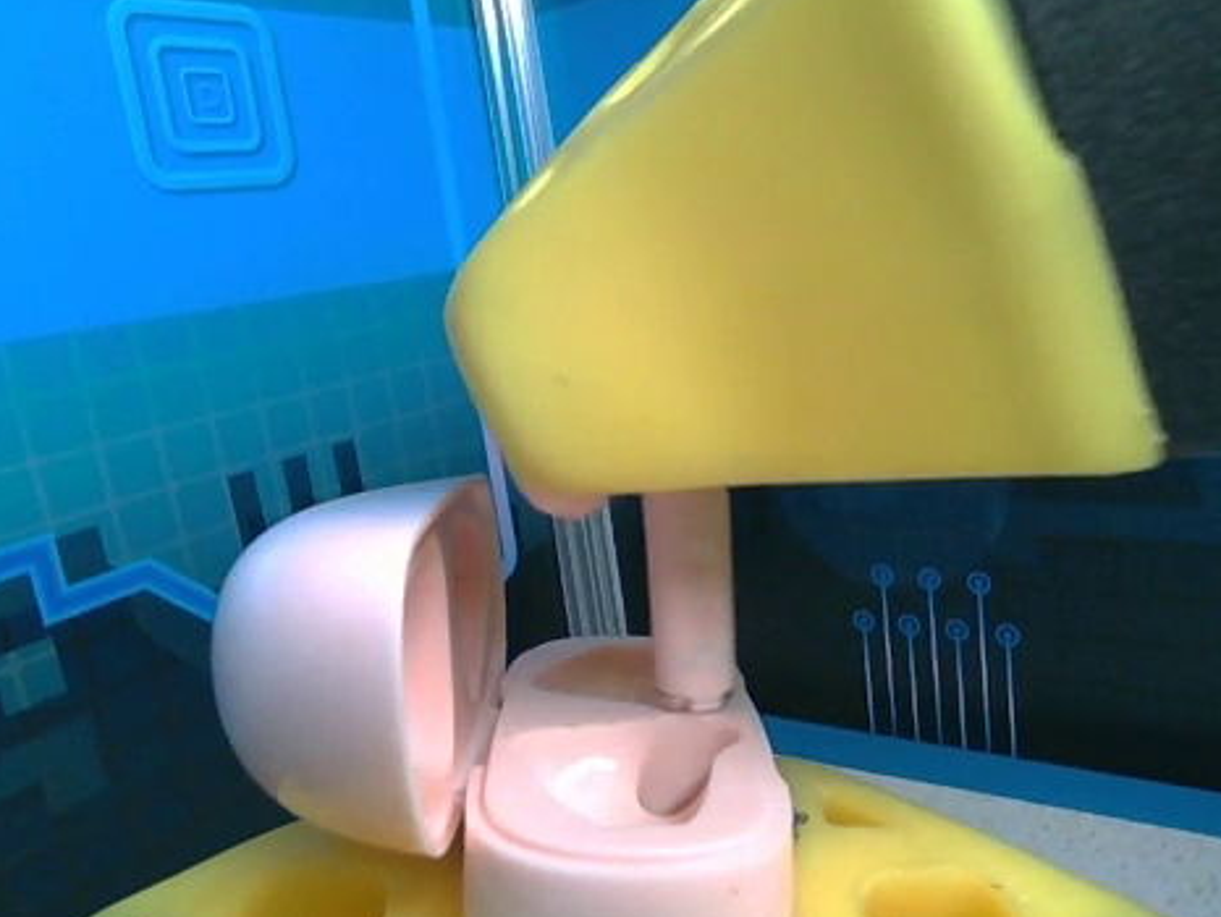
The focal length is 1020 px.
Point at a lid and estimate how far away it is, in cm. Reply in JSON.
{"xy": [360, 632], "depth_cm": 5.8}
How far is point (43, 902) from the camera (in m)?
0.562
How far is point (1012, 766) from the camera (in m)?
0.739
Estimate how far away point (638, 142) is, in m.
0.056
